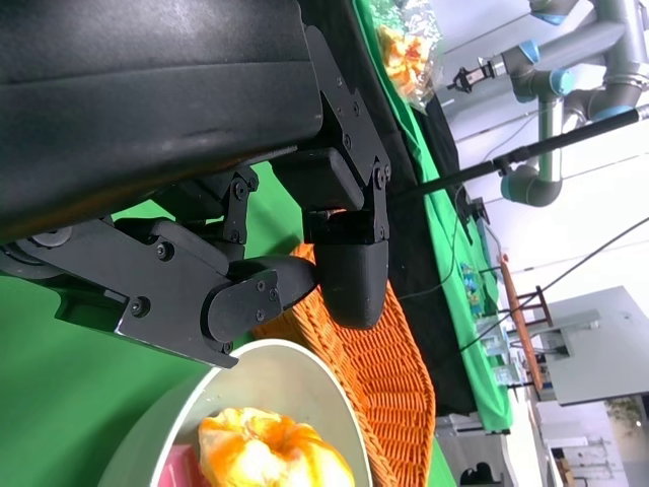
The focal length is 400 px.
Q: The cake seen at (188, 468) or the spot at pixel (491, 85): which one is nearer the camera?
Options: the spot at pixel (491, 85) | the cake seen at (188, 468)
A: the cake seen at (188, 468)
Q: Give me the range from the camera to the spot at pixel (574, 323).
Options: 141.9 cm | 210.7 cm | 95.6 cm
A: 141.9 cm
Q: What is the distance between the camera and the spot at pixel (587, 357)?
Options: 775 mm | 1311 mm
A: 1311 mm
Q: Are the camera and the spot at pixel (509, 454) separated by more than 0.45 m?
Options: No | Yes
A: Yes
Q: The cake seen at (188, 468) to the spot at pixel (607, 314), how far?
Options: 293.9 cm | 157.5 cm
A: 157.5 cm
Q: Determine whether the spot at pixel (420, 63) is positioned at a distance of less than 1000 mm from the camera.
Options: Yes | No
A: Yes
